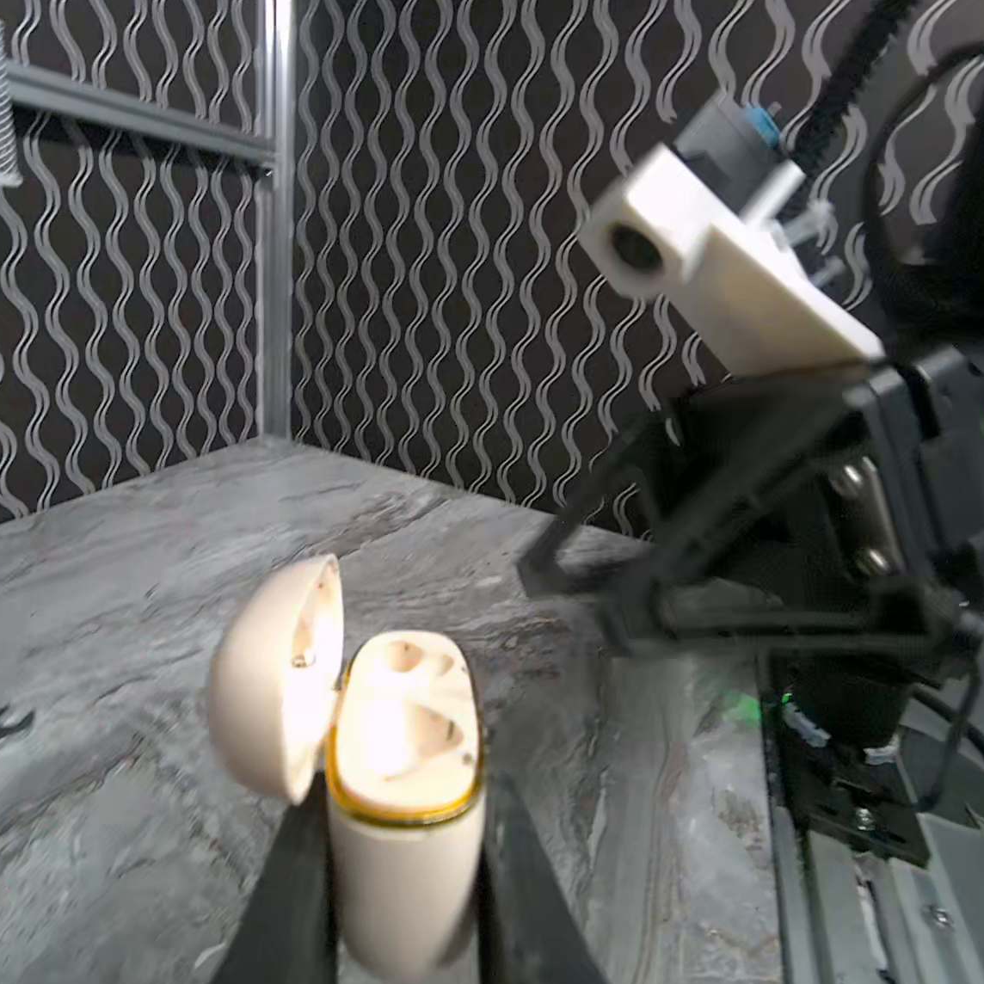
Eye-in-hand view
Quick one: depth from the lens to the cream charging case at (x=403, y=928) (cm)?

6.8 cm

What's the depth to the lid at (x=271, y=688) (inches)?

2.9 in

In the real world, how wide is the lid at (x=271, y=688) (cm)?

1.9 cm

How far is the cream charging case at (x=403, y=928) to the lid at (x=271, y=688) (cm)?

3.1 cm

